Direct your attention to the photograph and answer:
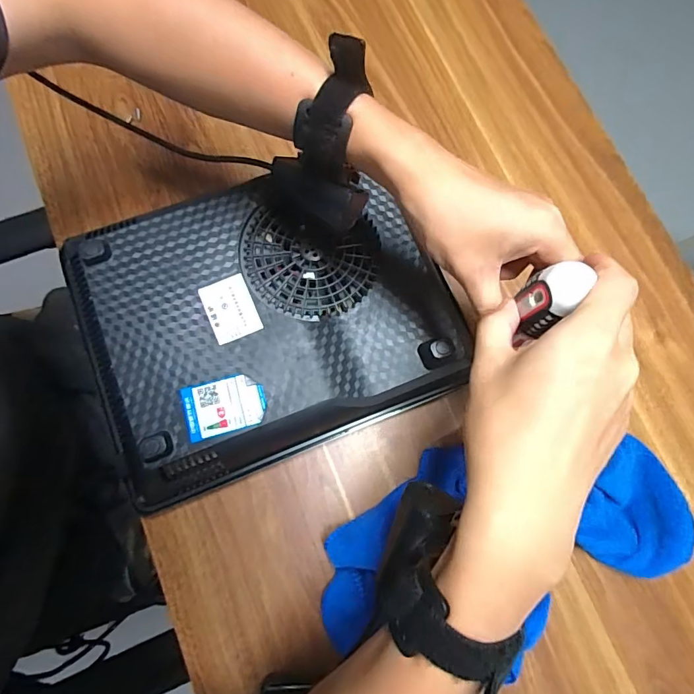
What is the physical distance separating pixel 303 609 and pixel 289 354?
0.719ft

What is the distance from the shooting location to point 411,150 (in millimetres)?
261

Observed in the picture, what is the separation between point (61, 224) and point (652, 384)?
621 millimetres

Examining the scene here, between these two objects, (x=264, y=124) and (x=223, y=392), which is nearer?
(x=264, y=124)

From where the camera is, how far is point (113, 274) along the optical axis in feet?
1.282

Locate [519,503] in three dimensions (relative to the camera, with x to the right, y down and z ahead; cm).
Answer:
(7.6, 6.9, 19.4)

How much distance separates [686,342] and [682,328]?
0.57 inches

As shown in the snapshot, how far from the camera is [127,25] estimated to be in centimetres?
25.9

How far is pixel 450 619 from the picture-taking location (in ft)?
0.644

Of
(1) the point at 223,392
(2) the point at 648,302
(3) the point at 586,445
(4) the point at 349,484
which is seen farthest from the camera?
(2) the point at 648,302

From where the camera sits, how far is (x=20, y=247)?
1.802 ft

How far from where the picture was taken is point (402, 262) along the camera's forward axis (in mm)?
406

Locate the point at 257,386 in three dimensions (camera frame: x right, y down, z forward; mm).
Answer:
(-75, 33, 370)

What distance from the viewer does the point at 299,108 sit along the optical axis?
0.266 m

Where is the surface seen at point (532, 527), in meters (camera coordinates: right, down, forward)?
(0.080, 0.078, 0.191)

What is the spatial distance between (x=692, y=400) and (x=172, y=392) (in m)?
0.492

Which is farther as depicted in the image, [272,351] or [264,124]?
[272,351]

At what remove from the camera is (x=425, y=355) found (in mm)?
391

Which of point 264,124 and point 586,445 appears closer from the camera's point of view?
point 586,445

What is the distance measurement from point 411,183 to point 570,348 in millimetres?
132

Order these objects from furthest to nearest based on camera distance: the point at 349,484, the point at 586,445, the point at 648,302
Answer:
the point at 648,302 > the point at 349,484 > the point at 586,445

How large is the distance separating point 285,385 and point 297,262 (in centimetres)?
11.3

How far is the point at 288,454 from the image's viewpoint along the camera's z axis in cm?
40.1
